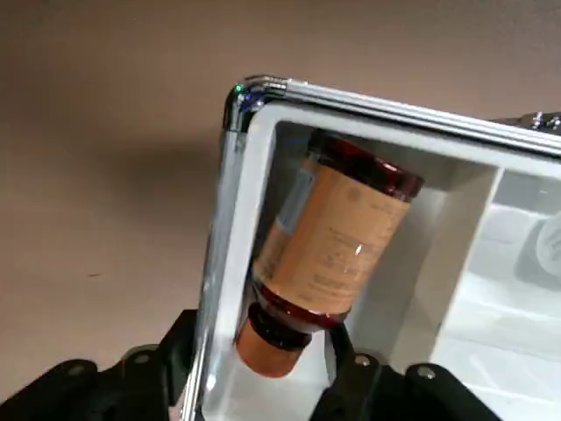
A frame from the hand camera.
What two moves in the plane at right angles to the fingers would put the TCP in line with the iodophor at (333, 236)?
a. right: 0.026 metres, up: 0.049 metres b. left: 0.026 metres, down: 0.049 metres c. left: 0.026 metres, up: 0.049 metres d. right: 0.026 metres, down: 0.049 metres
a

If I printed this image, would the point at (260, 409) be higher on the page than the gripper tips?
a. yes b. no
b

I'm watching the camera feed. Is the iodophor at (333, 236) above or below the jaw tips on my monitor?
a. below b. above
b

